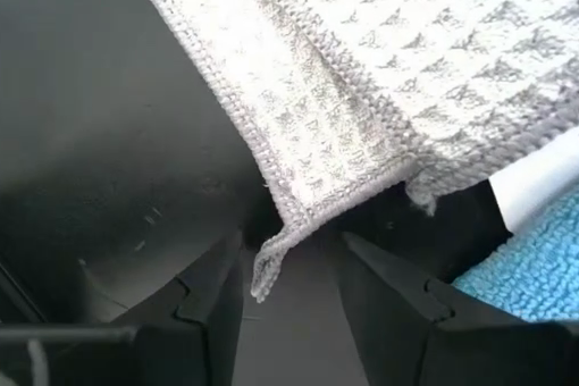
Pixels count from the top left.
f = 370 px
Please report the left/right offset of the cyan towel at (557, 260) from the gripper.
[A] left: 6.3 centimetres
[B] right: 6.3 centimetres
[B]
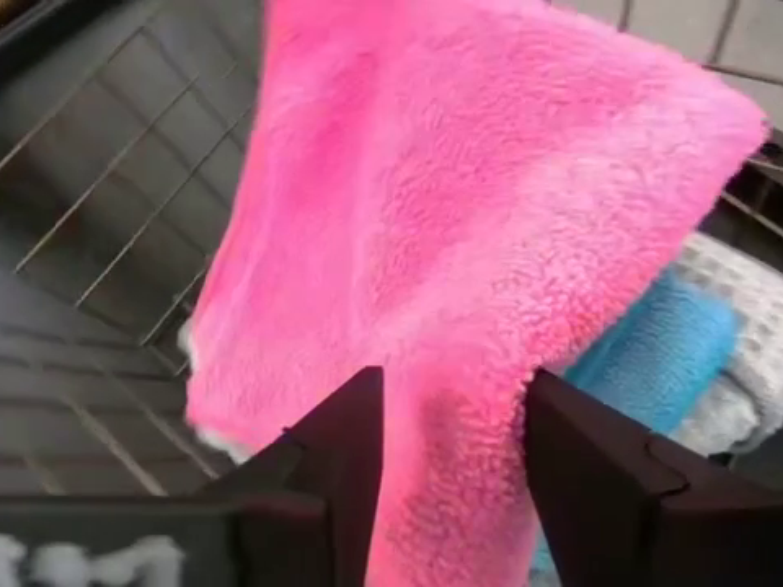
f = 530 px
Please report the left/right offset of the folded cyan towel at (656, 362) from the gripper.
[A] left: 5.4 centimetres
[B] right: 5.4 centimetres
[B]
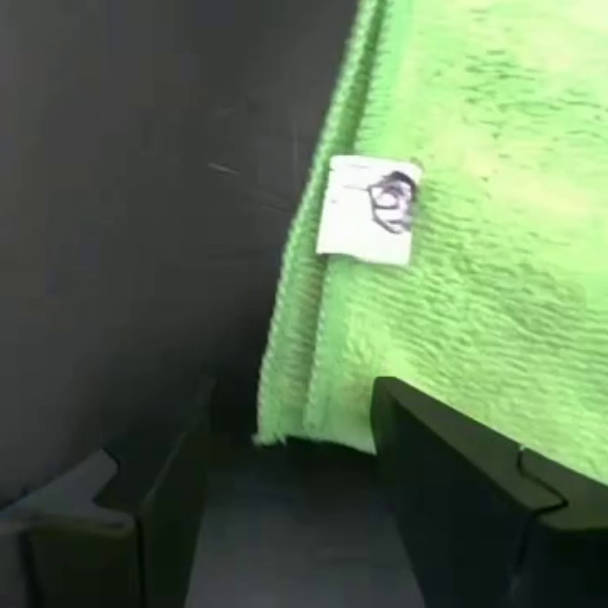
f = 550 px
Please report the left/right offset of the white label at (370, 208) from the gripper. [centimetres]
Right: 1.9 centimetres.
